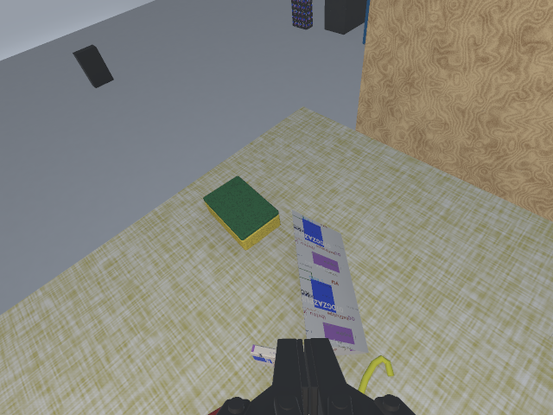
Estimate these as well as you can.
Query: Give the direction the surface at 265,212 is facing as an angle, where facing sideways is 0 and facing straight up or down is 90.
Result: 90 deg
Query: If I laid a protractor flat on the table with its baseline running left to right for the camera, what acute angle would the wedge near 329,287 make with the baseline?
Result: 87 deg
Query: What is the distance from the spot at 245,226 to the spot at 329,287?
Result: 12 cm
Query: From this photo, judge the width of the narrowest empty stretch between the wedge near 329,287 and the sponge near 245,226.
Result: 3 cm
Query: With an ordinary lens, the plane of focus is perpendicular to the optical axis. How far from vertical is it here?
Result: 51 deg
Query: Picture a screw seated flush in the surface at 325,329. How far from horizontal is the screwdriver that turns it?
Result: 44 deg
